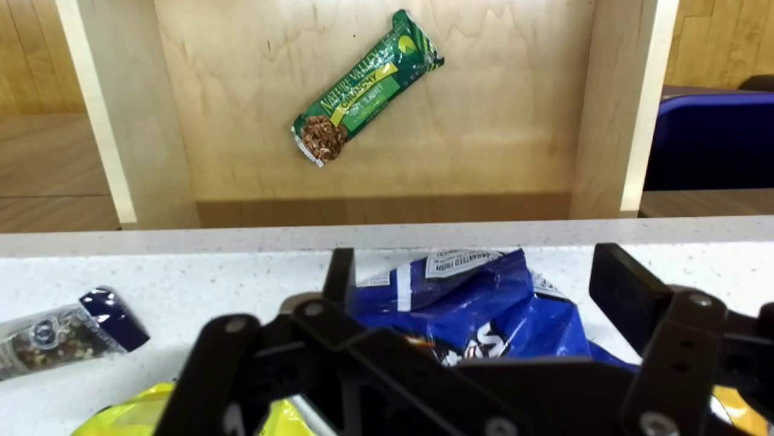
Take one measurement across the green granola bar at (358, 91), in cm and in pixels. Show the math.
Actual size: about 13.6 cm
Edges: (297, 145), (425, 32)
Size in pixels = sqrt((425 - 297)^2 + (145 - 32)^2) = 171 px
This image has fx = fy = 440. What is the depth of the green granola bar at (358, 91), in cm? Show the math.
Distance = focal length * actual size / size in pixels = 440 * 13.6 / 171 = 35.0 cm
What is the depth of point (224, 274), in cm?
25.9
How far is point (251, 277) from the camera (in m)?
0.259
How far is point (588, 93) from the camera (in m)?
0.354
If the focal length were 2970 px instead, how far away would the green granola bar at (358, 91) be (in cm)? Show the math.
Distance = focal length * actual size / size in pixels = 2970 * 13.6 / 171 = 236.2 cm
